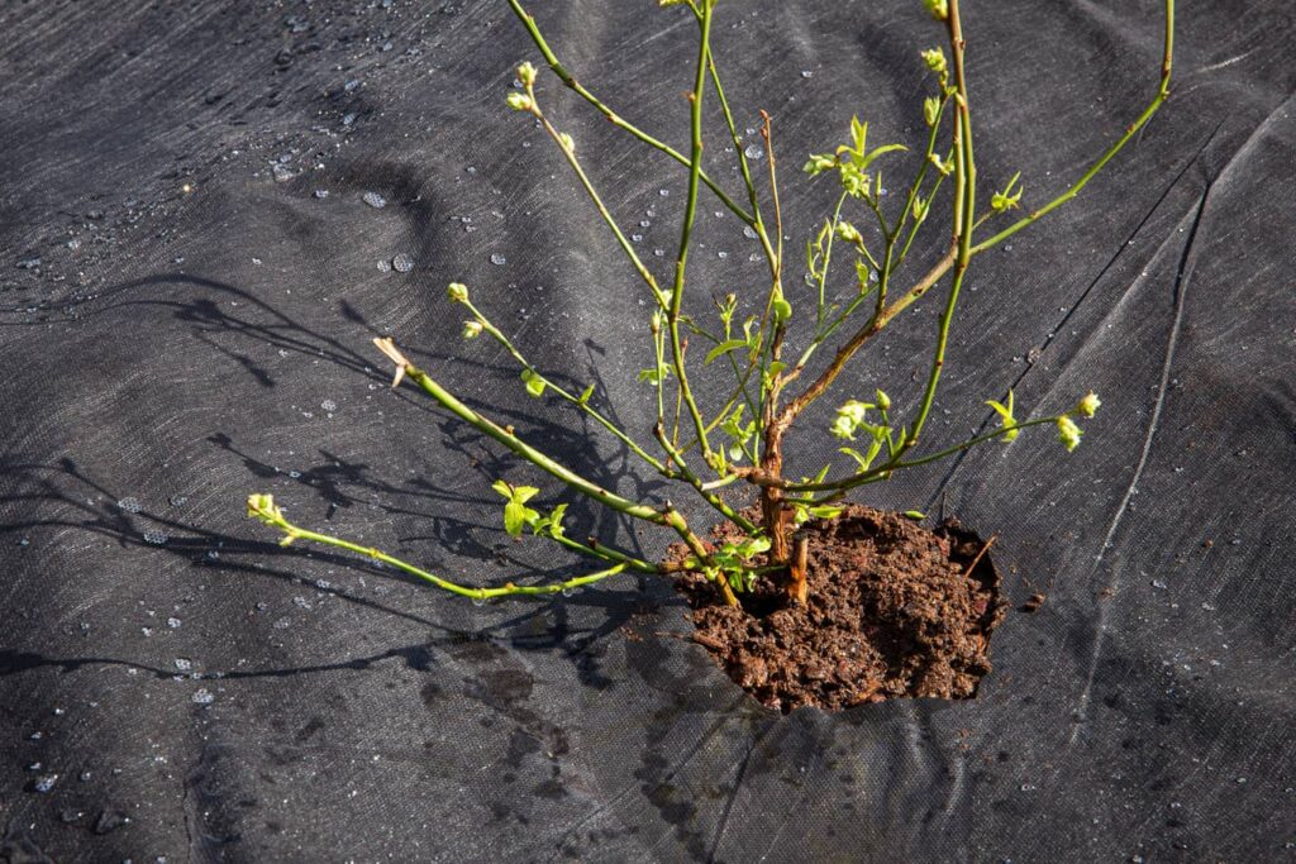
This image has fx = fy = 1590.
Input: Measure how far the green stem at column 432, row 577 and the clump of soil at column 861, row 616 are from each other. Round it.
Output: Roughly 11 inches in a straight line.
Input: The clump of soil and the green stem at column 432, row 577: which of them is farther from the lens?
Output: The clump of soil sits farther back.
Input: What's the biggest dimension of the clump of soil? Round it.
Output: Approximately 7 inches.
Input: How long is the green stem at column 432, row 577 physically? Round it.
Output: It comes to about 8 inches.
